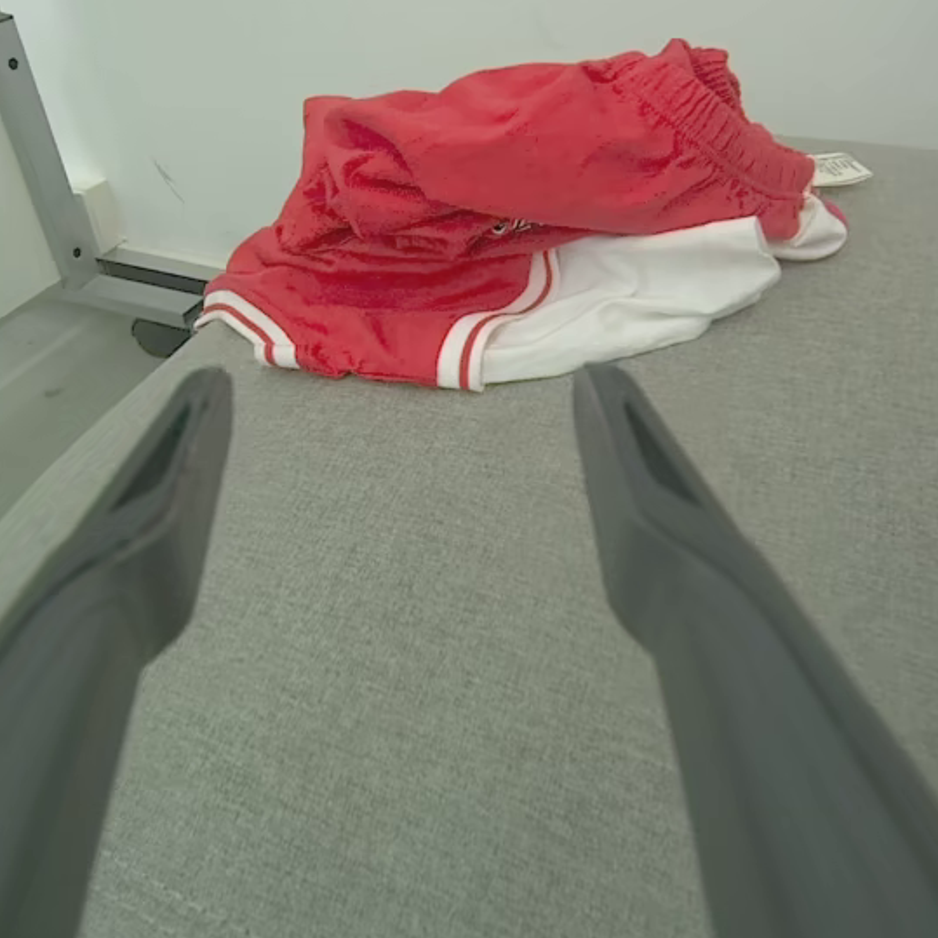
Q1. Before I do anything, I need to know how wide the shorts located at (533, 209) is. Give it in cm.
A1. The width of the shorts located at (533, 209) is 12.2cm.

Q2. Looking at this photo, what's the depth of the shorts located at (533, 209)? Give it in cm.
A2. In this image, the depth of the shorts located at (533, 209) is roughly 30.3cm.

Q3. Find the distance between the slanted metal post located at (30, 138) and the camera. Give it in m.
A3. Looking through the camera, the slanted metal post located at (30, 138) is about 0.901m away.

